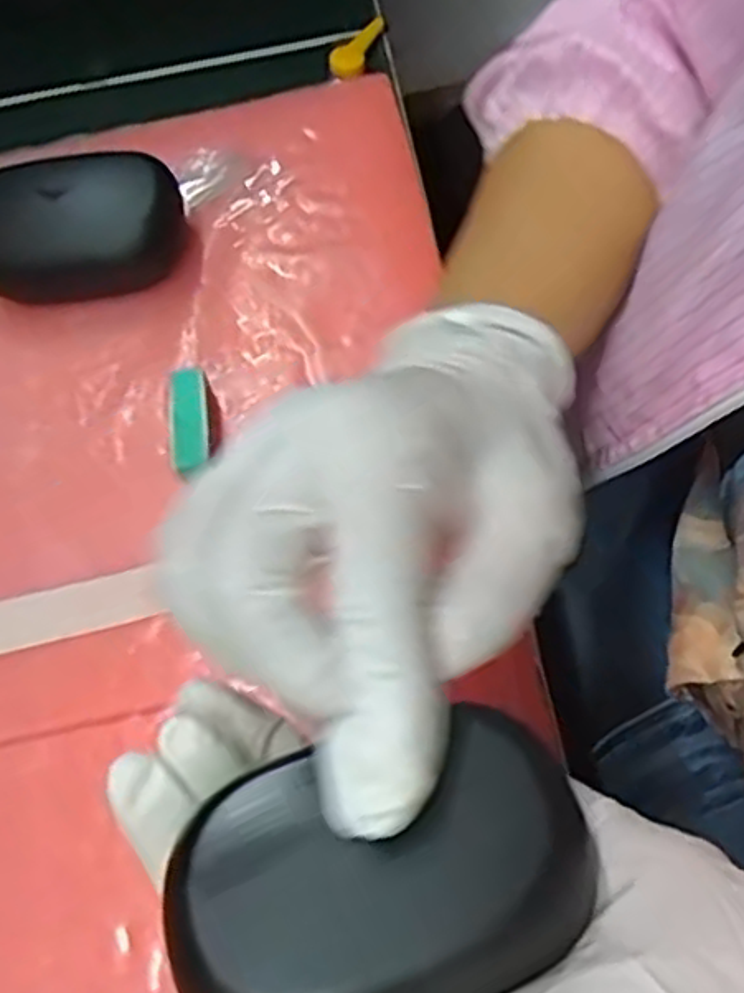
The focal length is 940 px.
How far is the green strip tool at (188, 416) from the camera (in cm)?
34.4
